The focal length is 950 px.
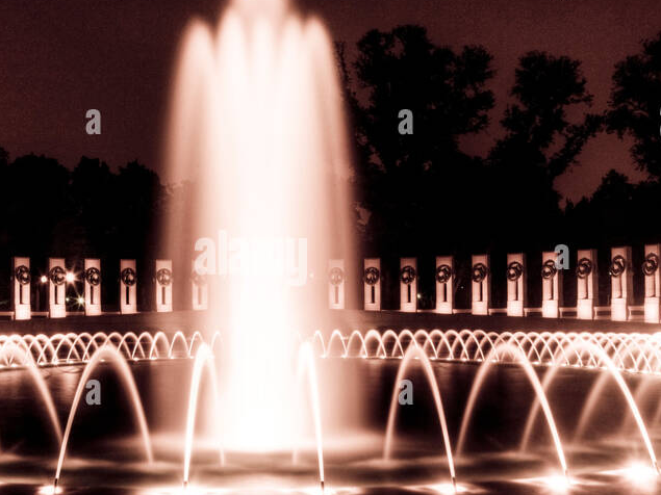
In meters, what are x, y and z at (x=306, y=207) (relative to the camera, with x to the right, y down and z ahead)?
(-0.58, -0.94, 22.54)

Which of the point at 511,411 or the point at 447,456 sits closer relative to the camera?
the point at 447,456

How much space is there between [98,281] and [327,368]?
18.9 metres

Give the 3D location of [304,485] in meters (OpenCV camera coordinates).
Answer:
(-0.27, 2.48, 9.85)

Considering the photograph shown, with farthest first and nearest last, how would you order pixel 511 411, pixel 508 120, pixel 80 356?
pixel 508 120
pixel 80 356
pixel 511 411

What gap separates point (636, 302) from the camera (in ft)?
160

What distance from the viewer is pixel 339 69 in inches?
2453

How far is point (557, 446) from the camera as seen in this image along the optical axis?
442 inches

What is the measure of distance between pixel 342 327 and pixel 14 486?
3170 cm

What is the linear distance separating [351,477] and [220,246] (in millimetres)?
7810

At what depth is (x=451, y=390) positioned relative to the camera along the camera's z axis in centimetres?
2120

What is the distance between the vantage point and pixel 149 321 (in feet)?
131

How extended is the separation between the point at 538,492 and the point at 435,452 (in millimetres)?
2493

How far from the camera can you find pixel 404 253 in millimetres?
58636

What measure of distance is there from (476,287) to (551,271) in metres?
3.44

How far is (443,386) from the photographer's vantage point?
73.7 ft

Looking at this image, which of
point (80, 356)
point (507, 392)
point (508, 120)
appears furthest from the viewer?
point (508, 120)

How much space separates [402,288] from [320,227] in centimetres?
1266

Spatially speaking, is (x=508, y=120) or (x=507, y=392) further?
(x=508, y=120)

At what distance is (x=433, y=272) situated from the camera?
189 feet

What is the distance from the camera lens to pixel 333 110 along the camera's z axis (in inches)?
876

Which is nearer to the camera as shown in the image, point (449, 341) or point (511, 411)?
point (511, 411)

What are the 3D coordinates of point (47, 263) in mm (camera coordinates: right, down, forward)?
(-18224, 1005, 60242)
